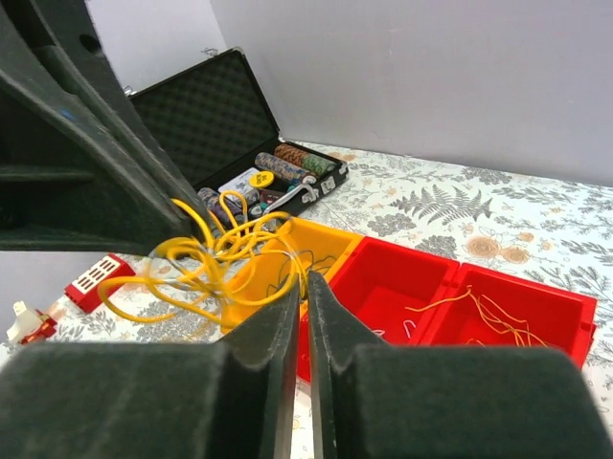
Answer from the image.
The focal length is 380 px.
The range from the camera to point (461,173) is 25.3 inches.
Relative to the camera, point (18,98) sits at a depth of 4.0 inches.
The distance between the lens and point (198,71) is 28.2 inches.
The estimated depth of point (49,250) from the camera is 4.7 inches.
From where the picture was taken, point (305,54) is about 28.0 inches away.
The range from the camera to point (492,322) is 16.1 inches.
